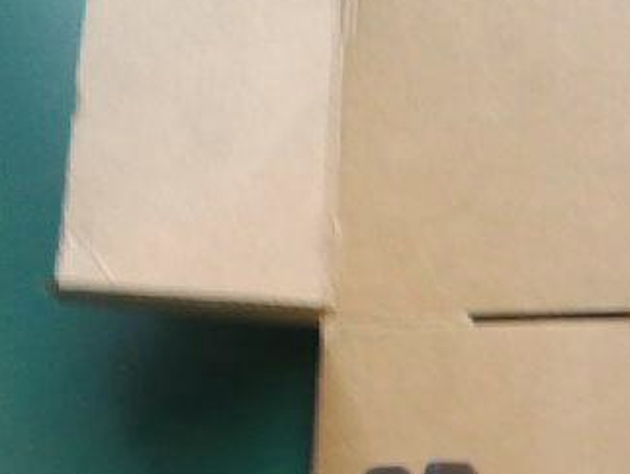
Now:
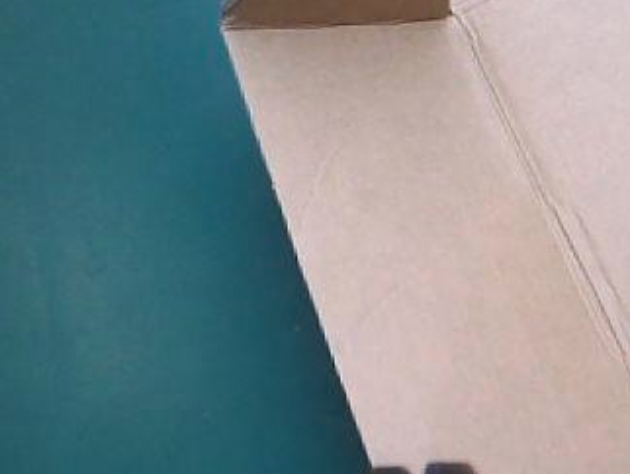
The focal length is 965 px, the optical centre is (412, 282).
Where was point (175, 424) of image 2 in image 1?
out of view
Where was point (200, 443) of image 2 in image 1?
[17, 455]
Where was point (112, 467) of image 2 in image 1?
out of view
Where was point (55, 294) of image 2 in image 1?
out of view
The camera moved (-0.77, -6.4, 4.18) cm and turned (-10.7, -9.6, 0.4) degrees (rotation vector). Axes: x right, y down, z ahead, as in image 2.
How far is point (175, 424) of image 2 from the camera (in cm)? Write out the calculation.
Same point in image 1: out of view, so can't triangulate
Depth by eye ≈ 35.7 cm
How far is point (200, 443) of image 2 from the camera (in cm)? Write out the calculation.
Same point in image 1: (17, 455)
Lens distortion: small
With the camera's turn undone = (17, 455) rotated by (10.7, 9.6, -0.4) degrees = (201, 270)
Shift in y = 270 - 443 = -173 px
Pixels from centre = 270 - 282 = -12 px
Depth = (focal length · move down - pixels from centre · move ahead) / shift = (965 · (-6.4) - (-12) · 4.18) / (-173) = (-6176 - (-50.16)) / (-173) = -6125.84 / (-173) = 35.4 cm
